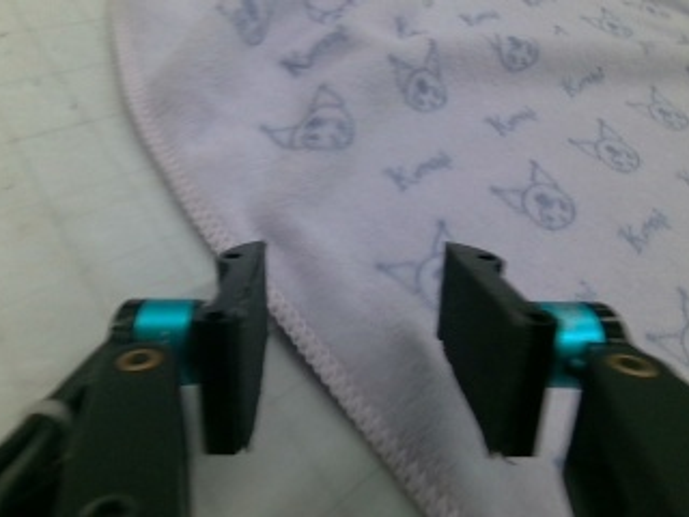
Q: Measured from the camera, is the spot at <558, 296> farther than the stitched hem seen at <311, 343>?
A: Yes
